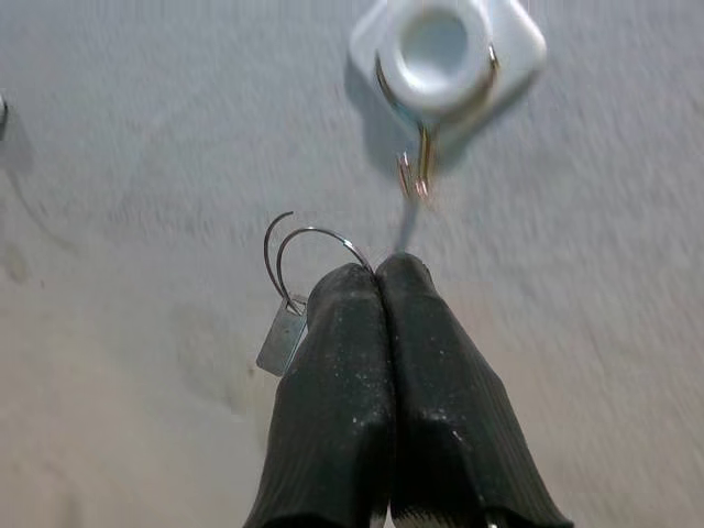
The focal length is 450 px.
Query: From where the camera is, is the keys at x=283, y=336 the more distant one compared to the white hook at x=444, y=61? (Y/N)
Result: Y
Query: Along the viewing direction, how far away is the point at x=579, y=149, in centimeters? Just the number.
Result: 11.6
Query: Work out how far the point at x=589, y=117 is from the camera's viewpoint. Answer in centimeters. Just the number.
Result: 11.3
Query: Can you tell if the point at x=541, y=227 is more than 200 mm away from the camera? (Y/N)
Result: N
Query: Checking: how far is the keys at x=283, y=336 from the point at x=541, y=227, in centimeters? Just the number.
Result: 10.0
